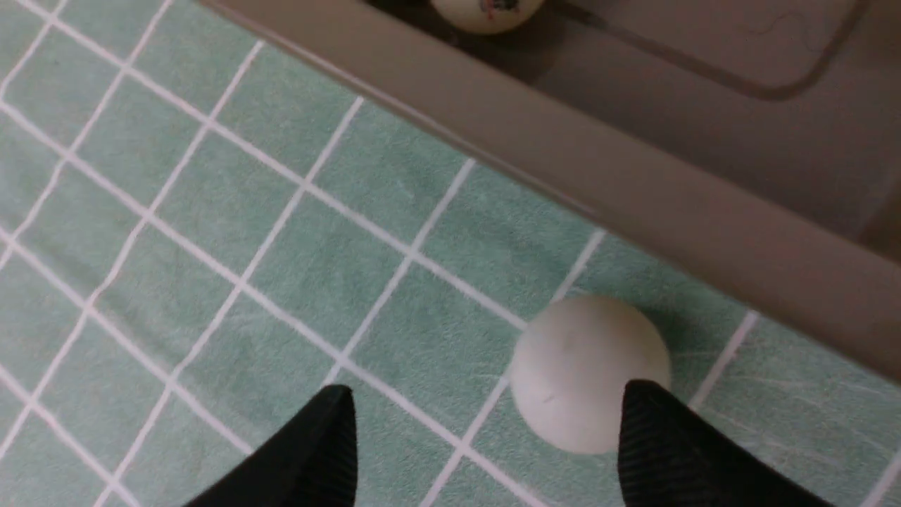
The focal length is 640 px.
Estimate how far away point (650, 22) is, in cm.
19.5
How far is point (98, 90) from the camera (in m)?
0.25
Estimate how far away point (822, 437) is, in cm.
17.0
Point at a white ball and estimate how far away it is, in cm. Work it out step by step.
Pixel: (589, 347)
Endpoints: (533, 430), (637, 310)
Apparent size = √((637 − 533)² + (430 − 310)²) = 159 px
True size ≈ 4.1 cm
Depth = focal length × true size ÷ apparent size = 640 × 4.1 ÷ 159 = 16.5 cm
